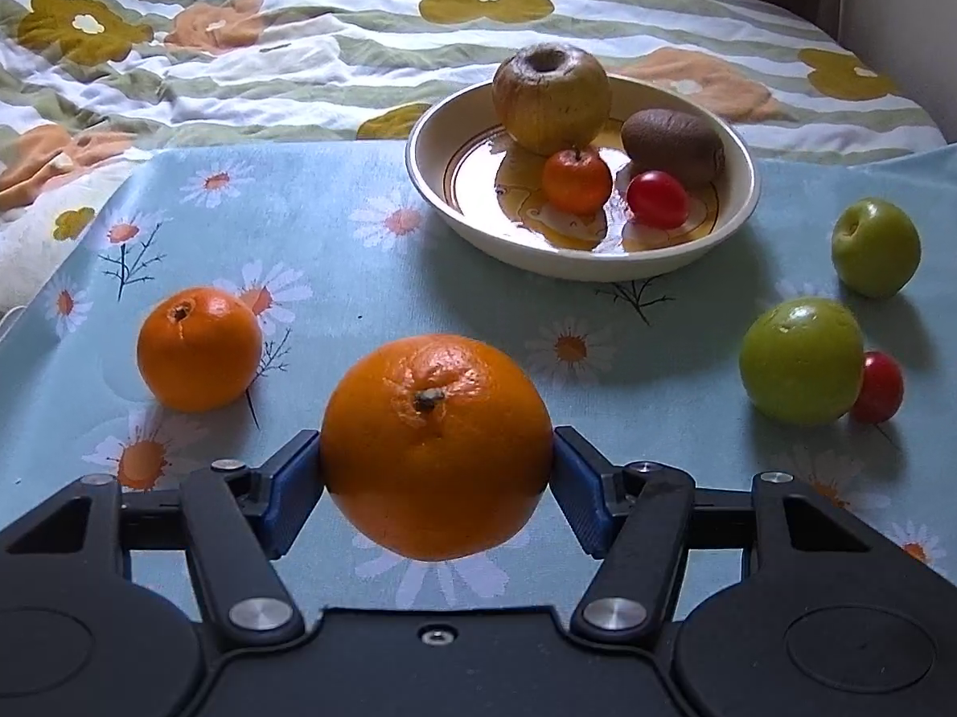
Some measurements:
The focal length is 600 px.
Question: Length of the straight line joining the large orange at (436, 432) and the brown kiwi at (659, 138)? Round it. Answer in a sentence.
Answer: The straight-line distance between the large orange at (436, 432) and the brown kiwi at (659, 138) is 26 centimeters.

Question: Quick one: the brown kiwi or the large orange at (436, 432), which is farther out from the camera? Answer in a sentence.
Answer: In terms of distance to the camera, between the large orange at (436, 432) and the brown kiwi the larger belongs to the brown kiwi.

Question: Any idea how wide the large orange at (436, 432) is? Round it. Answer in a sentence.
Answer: The real-world width of the large orange at (436, 432) is close to 5 centimeters.

